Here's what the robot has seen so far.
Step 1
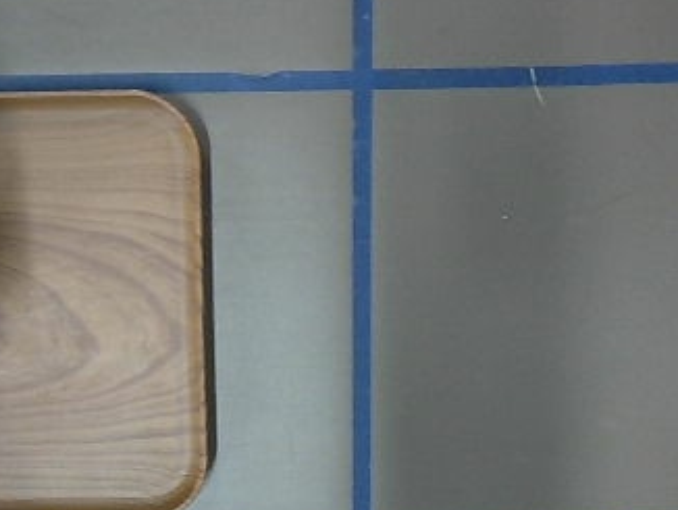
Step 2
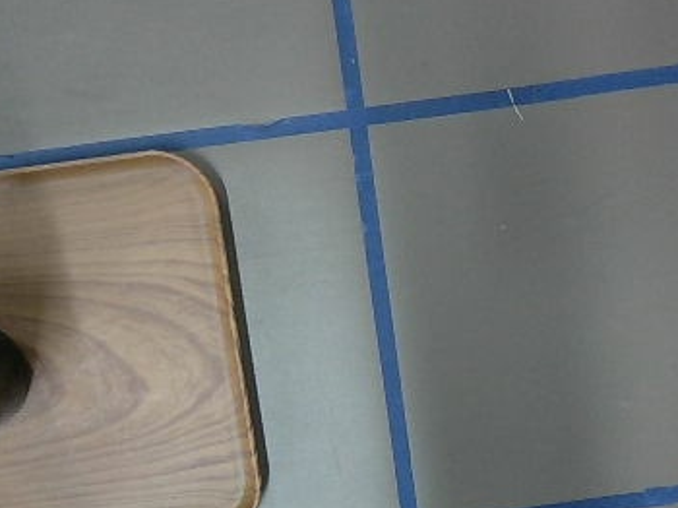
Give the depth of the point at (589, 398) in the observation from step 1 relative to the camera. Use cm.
approx. 51.3 cm
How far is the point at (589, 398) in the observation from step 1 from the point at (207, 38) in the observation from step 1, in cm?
approx. 27.4 cm
